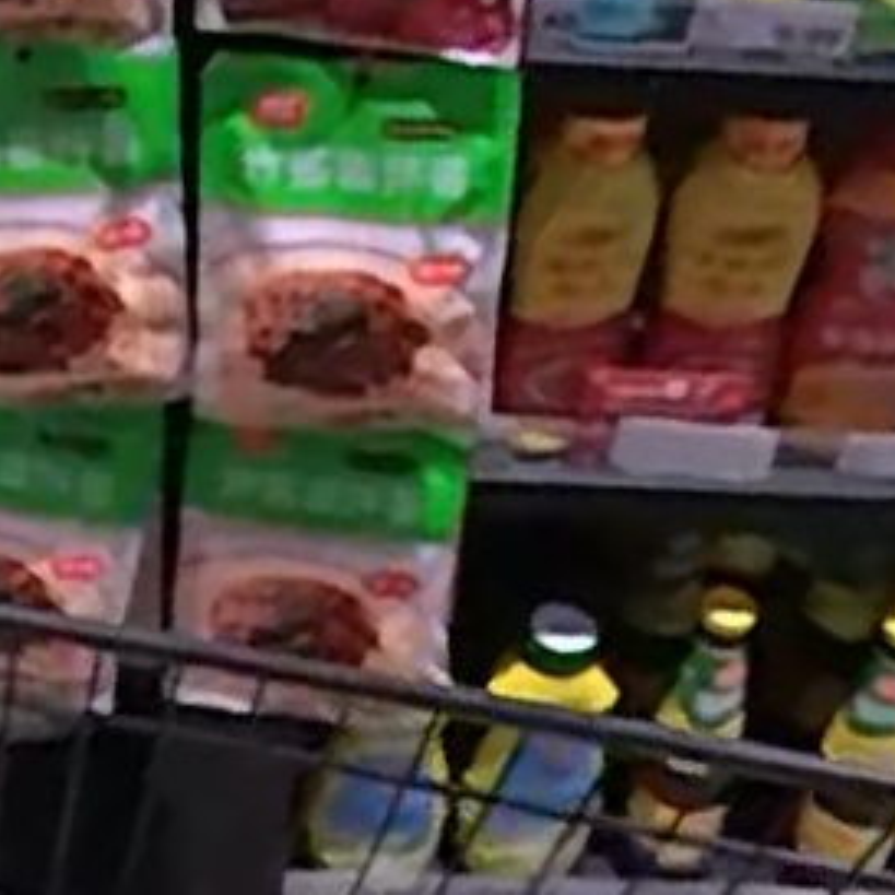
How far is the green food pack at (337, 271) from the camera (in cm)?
108.5
